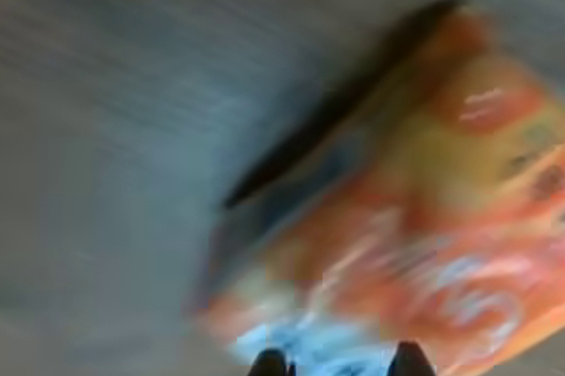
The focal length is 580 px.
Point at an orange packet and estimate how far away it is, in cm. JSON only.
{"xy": [466, 228], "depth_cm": 8.9}
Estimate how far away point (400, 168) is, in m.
0.09
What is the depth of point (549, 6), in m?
0.10
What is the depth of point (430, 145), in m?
0.09
